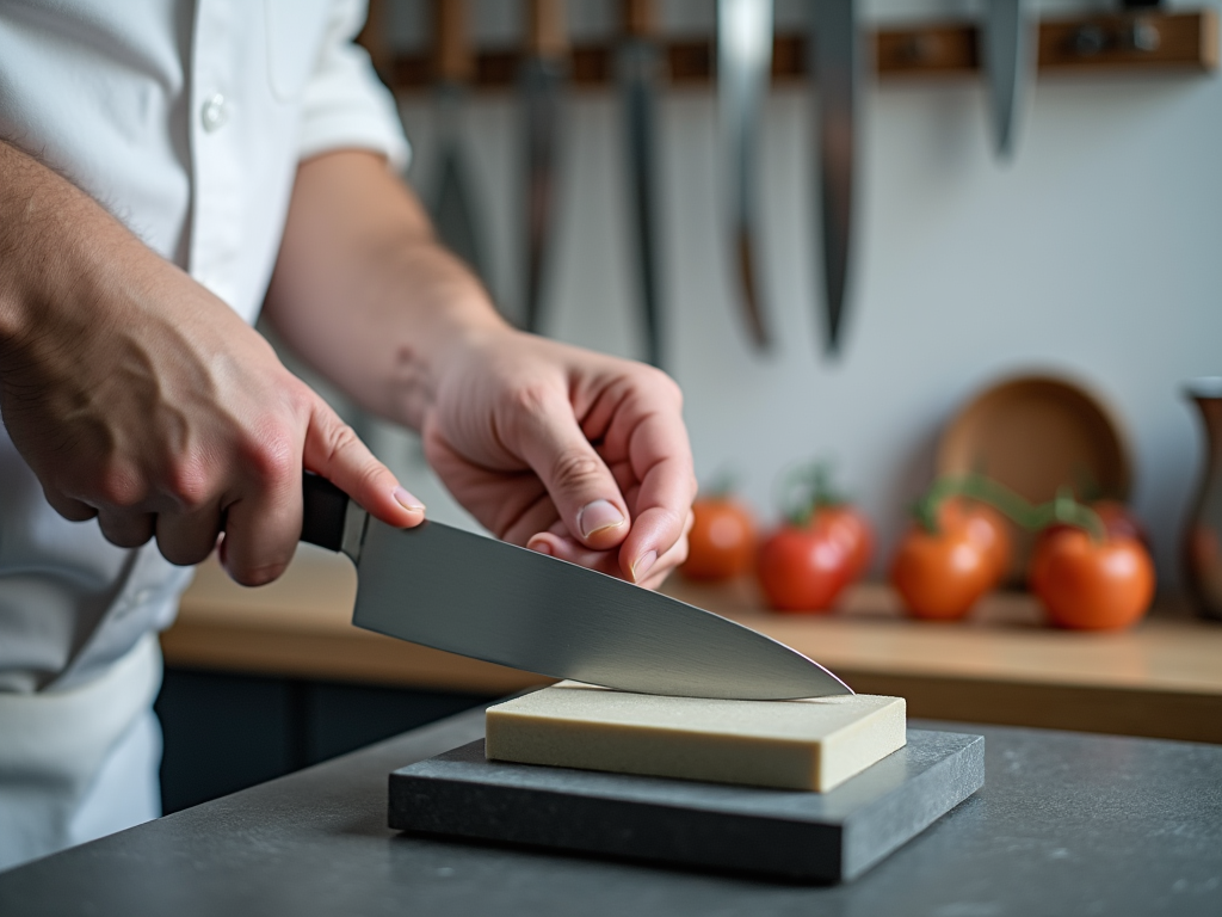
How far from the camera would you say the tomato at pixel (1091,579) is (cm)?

Approximately 111.7 centimetres.

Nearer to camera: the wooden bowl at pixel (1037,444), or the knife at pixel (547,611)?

The knife is the nearer one.

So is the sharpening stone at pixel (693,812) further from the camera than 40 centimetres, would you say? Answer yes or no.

Yes.

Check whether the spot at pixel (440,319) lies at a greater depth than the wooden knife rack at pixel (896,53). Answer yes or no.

No.

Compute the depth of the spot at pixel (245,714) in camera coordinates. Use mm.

Somewhere near 1221 millimetres.

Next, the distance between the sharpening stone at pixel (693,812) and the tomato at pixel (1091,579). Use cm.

Looks like 54.4 centimetres.

